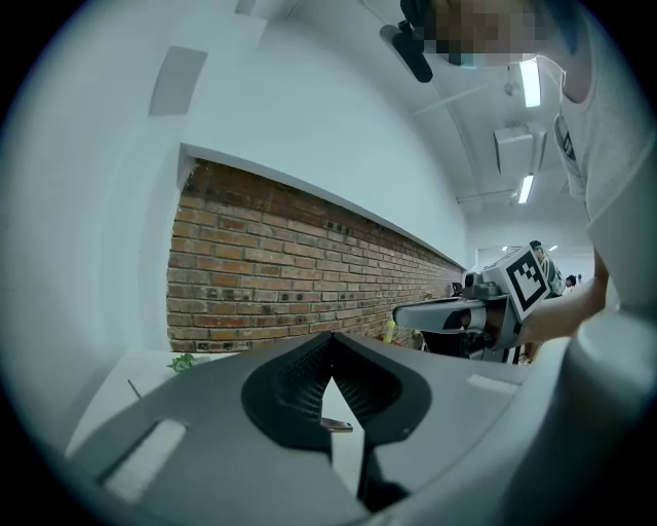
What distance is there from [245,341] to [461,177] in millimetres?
3887

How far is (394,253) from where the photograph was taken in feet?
4.063

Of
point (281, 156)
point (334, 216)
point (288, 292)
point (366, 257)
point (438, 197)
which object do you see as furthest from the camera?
point (438, 197)

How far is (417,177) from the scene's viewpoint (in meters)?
1.277

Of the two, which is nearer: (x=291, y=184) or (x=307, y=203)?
(x=291, y=184)

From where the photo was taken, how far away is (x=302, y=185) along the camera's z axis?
625mm

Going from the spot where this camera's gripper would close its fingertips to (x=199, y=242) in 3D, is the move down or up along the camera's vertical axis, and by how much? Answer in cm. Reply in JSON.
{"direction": "up", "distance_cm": 11.9}

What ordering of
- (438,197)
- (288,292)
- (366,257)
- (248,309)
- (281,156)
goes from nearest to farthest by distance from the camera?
(281,156) < (248,309) < (288,292) < (366,257) < (438,197)

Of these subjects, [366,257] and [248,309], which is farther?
[366,257]

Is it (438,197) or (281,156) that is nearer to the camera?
(281,156)

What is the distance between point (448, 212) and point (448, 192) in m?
0.403

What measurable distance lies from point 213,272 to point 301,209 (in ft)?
1.592

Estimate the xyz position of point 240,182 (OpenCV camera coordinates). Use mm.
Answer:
(-375, -328, 562)

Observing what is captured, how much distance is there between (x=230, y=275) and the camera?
1.826 ft

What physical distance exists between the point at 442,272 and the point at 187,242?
293.0 centimetres

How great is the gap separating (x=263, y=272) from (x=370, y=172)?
32.00 inches

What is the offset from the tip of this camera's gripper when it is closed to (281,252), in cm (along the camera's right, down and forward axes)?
(-22.6, -9.0, 57.7)

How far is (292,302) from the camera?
718 mm

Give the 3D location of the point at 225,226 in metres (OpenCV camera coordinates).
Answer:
(-0.413, -0.134, 0.541)

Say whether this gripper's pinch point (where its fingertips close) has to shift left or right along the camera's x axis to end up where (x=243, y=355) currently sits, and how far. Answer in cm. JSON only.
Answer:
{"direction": "left", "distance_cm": 5.3}

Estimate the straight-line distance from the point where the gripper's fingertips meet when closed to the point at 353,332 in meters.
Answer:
0.971

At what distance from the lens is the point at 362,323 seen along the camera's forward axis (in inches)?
40.09

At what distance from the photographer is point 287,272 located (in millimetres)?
707

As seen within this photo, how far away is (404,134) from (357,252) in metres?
1.326

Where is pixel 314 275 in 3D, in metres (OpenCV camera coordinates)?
(-0.078, 0.080, 0.791)

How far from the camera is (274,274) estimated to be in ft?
2.193

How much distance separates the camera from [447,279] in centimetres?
237.8
